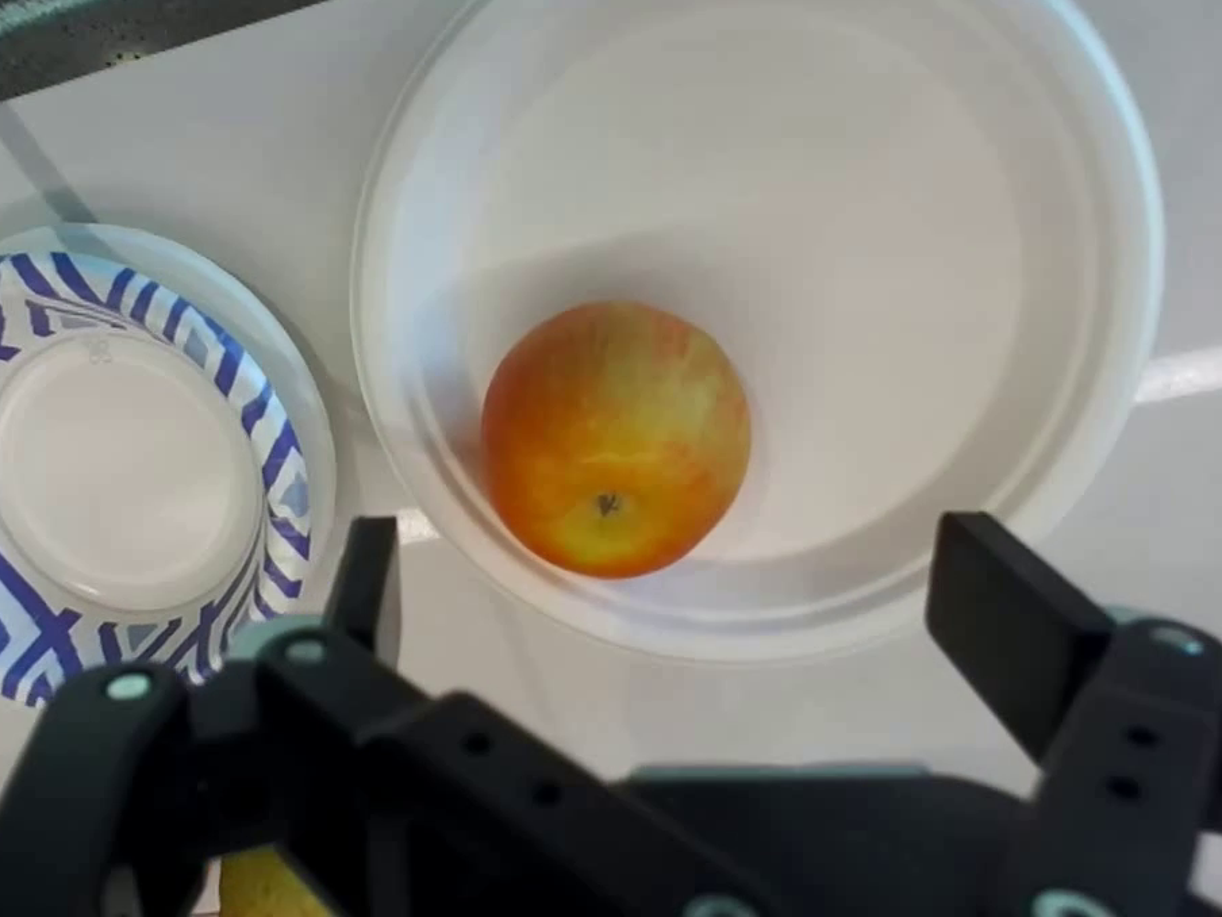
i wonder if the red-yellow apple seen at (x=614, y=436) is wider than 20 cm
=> No
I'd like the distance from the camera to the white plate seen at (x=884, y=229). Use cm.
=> Approx. 28.4 cm
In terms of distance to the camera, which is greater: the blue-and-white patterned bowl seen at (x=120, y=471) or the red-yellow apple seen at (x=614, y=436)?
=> The blue-and-white patterned bowl
